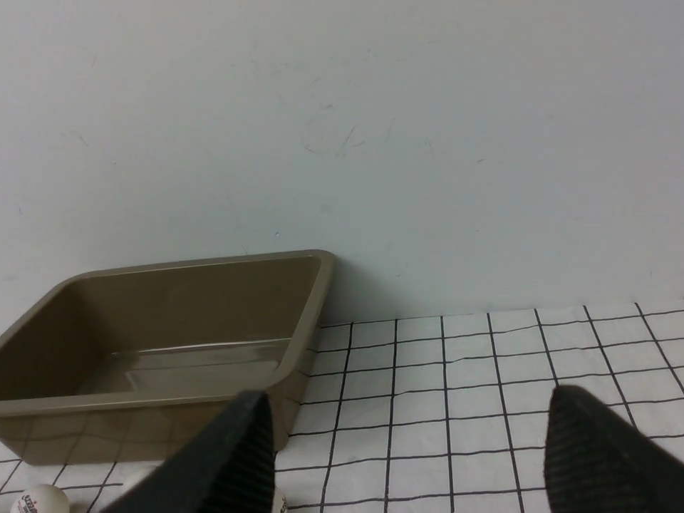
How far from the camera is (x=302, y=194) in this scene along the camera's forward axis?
25.14 inches

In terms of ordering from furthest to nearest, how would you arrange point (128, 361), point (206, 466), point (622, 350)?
point (128, 361), point (622, 350), point (206, 466)

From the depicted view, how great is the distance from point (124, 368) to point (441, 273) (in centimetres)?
34.9

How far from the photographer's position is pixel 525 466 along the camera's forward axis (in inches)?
18.49

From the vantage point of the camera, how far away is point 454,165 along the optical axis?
59.5 centimetres

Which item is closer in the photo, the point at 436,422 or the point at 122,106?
the point at 436,422

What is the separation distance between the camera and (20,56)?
0.63 m

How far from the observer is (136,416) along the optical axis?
0.52 metres

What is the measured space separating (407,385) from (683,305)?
0.915ft

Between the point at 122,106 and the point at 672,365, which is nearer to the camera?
the point at 672,365

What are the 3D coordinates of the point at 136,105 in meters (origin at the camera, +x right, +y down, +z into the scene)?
(-0.192, -0.141, 0.627)

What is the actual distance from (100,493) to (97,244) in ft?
0.91

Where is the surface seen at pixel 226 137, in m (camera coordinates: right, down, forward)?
(-0.109, -0.113, 0.626)

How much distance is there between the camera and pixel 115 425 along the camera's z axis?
52.9 centimetres

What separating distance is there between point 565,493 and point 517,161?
510mm

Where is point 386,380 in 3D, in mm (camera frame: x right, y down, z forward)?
(41, 115, 596)

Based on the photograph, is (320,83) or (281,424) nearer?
(281,424)

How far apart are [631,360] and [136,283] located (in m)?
0.49

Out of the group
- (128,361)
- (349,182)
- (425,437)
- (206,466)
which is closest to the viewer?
(206,466)

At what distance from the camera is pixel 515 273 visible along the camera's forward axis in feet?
2.09

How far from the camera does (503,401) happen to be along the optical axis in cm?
53.8

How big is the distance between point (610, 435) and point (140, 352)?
0.69 m

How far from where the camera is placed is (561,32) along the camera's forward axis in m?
0.52
